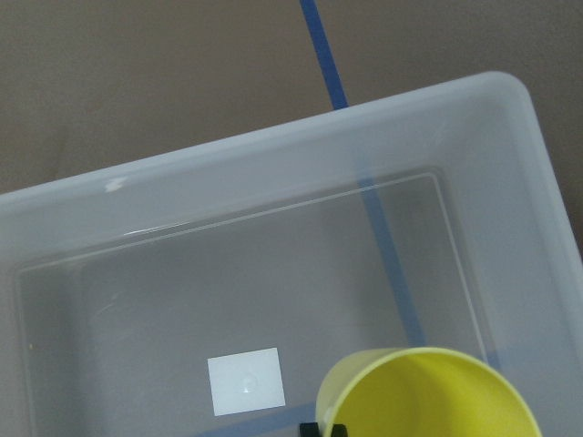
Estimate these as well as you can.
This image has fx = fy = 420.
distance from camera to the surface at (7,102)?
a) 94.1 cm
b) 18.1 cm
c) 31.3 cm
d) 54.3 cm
c) 31.3 cm

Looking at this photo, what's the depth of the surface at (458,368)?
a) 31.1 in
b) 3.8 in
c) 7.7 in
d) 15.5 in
c) 7.7 in

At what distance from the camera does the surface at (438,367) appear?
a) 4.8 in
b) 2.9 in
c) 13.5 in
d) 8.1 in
d) 8.1 in

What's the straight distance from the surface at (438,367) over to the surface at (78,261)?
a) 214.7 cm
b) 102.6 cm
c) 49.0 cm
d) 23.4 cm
d) 23.4 cm

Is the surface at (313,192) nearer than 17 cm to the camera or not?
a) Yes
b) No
b) No

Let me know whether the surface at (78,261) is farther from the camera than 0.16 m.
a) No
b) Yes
b) Yes

